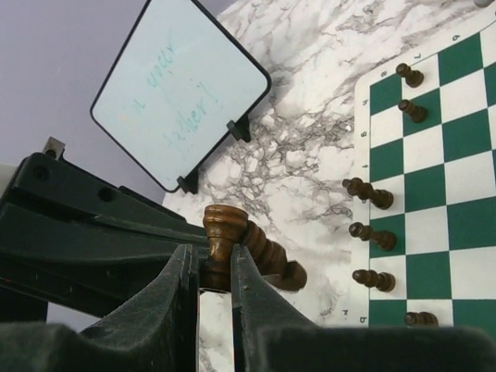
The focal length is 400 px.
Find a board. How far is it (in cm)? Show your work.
Pixel: (187, 83)
Edges: (126, 42), (224, 137)
Apparent size = sqrt((224 - 126)^2 + (137 - 42)^2) = 136 px
Physical size ≈ 20.6 cm
Distance from the camera = focal length * physical size / apparent size = 400 * 20.6 / 136 = 60.6 cm
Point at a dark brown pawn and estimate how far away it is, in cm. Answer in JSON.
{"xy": [415, 111], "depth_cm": 35.6}
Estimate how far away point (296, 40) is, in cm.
57.4
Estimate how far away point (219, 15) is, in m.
0.848
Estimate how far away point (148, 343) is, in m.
0.060
